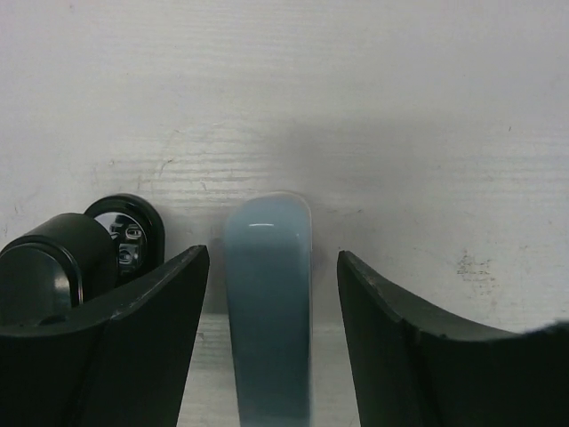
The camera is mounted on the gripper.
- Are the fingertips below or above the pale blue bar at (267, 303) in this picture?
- Above.
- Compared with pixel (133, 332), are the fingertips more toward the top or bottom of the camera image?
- Top.
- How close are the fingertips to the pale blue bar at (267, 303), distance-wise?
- 3.4 cm.
